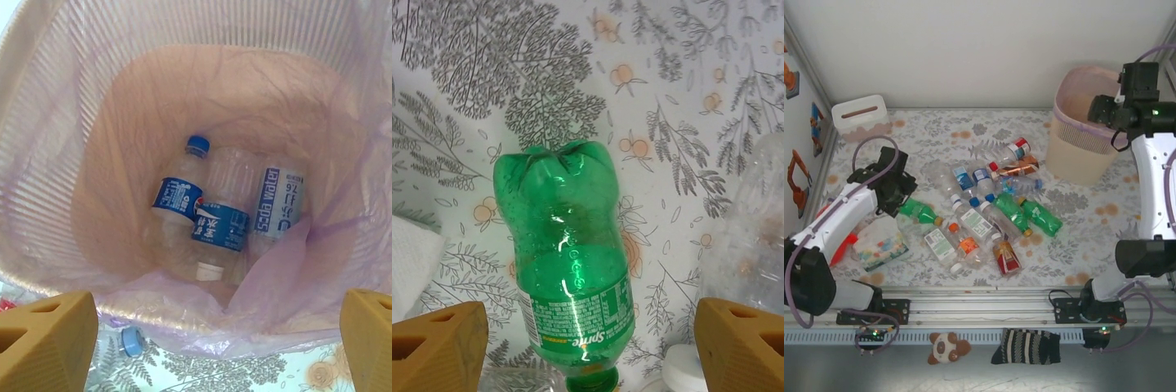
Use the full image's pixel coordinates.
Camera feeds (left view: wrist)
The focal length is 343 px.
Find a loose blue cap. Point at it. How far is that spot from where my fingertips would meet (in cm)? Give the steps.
Where the fingertips would meet: pixel (218, 307), depth ≈ 9.4 cm
Loose blue cap: pixel (131, 341), depth ≈ 38.4 cm
Forward = object depth − fingertip depth = 38.4 − 9.4 = 29.0 cm
Right of the fingertips ≈ -9.7 cm
Down from the fingertips ≈ 14.5 cm
Distance = √(forward² + right² + down²) = √(29.0² + (-9.7)² + 14.5²) = 33.8 cm
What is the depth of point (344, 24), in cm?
24.4
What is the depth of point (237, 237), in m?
0.40
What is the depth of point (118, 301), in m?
0.15
